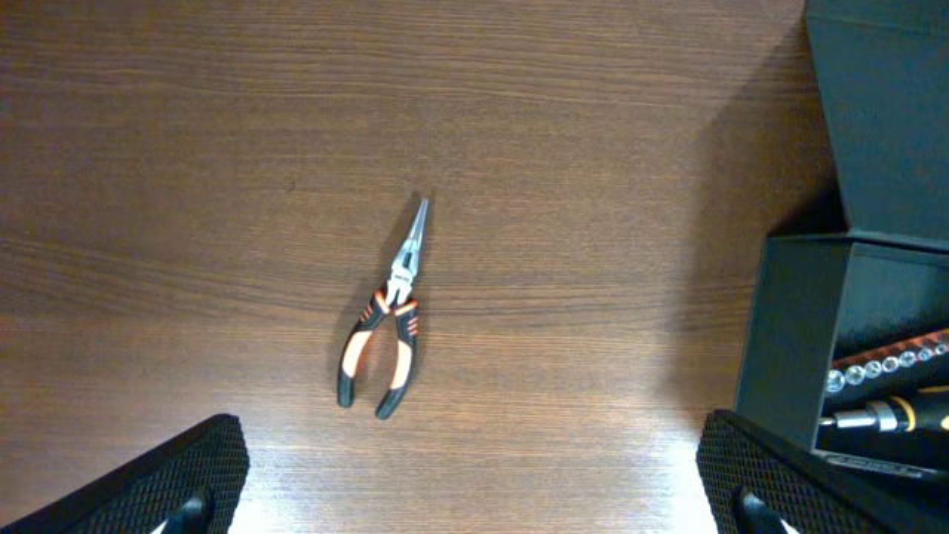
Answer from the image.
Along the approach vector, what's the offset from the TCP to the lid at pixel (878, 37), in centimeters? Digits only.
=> 32
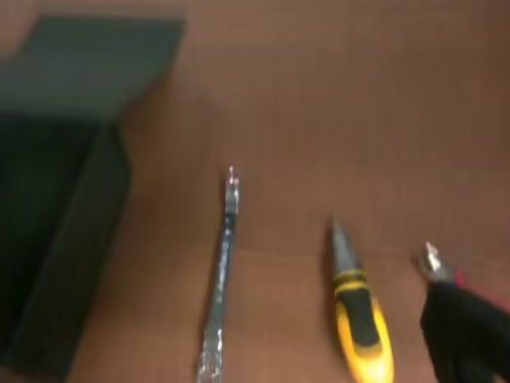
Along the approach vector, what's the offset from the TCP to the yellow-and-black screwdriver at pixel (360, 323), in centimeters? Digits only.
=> 13
